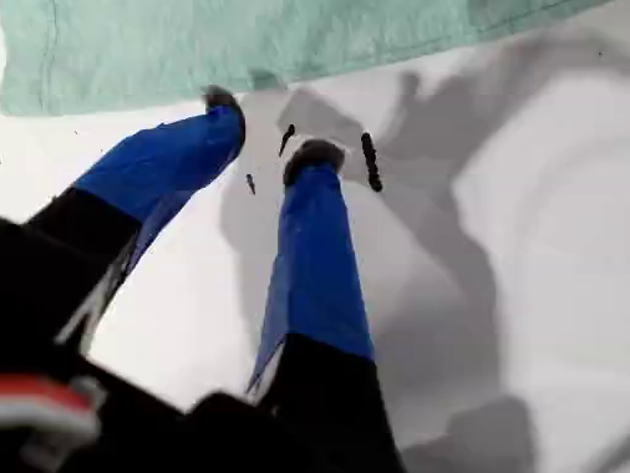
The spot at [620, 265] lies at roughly 14.1 centimetres from the camera.
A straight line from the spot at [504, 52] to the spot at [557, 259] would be 5.0 centimetres long.
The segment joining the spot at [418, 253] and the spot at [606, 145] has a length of 5.2 centimetres.
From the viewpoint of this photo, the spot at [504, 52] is 13.8 centimetres away.
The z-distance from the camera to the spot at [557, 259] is 14.8 centimetres.
